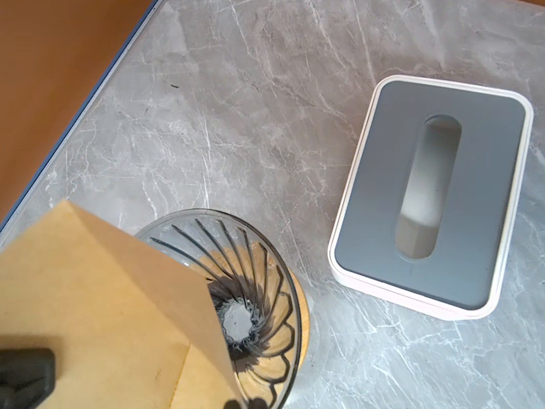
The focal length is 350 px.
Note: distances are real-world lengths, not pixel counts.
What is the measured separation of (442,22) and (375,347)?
33.4cm

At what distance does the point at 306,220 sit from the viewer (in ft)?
1.19

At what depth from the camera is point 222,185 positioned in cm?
39.1

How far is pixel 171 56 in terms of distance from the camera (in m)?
0.46

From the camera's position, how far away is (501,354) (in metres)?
0.30

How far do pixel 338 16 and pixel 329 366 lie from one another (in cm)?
37.1

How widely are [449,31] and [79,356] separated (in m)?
0.45

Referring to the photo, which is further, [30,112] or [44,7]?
[30,112]

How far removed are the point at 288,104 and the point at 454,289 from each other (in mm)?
250

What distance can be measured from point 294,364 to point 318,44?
14.64 inches

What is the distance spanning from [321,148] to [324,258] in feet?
0.37

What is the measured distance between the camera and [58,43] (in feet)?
1.49

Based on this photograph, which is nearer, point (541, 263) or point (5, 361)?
point (5, 361)

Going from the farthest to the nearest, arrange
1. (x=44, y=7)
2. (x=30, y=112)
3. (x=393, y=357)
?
1. (x=30, y=112)
2. (x=44, y=7)
3. (x=393, y=357)

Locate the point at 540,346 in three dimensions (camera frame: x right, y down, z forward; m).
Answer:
(0.218, 0.109, 0.293)

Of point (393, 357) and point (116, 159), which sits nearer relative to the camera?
point (393, 357)

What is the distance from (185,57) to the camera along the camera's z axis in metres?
0.46

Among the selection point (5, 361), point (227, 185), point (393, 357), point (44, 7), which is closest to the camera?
point (5, 361)

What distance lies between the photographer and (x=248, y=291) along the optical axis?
226mm

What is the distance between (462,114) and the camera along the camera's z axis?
303mm

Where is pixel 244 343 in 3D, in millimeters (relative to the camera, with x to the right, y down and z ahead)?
(-20, 85, 223)

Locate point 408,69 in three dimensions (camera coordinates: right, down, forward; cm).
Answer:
(14.6, -13.7, 39.3)

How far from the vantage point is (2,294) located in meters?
0.10
